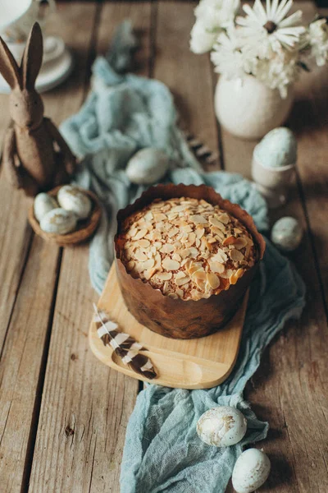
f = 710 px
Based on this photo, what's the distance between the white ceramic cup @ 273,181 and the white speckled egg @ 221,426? roughly 0.285 m
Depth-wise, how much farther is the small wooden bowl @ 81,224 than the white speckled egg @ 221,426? roughly 0.138 m
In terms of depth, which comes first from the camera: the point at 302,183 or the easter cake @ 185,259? the easter cake @ 185,259
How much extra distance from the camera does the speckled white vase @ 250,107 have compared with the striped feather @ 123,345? roughly 0.126 m
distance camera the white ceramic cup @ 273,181 roughly 0.785 m
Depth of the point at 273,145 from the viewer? roughly 0.757 m
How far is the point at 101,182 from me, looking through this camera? roughly 0.830 m
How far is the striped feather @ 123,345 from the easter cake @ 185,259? roughly 0.107 m
